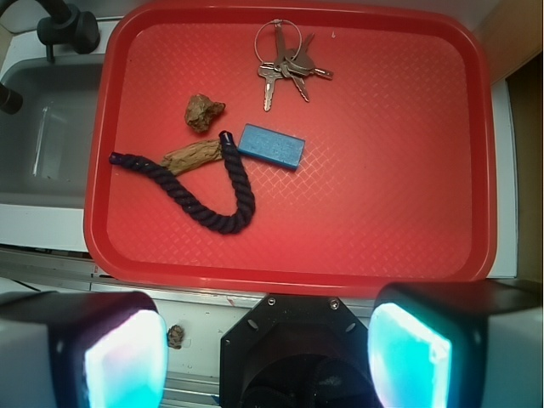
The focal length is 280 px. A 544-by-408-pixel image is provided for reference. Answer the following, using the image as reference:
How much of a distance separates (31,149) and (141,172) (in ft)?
0.496

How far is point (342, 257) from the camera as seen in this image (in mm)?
283

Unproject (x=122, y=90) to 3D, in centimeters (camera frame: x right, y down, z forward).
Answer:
(-15.2, -13.2, 30.5)

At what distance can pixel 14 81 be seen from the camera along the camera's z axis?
32.3 centimetres

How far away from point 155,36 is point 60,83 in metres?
0.130

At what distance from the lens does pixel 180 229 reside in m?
0.291

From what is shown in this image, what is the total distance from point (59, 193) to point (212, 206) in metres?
0.180

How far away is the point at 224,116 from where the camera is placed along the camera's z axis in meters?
0.298

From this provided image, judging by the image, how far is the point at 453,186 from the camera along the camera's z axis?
11.22 inches

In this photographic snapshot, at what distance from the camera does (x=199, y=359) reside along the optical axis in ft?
0.923

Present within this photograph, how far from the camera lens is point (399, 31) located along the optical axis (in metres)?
0.300

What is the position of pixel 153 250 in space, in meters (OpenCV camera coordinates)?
(-0.110, 0.044, 0.290)

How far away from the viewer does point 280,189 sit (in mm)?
290

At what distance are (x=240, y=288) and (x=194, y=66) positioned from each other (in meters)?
0.243

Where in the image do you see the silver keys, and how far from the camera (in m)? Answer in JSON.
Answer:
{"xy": [287, 63], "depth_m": 0.297}
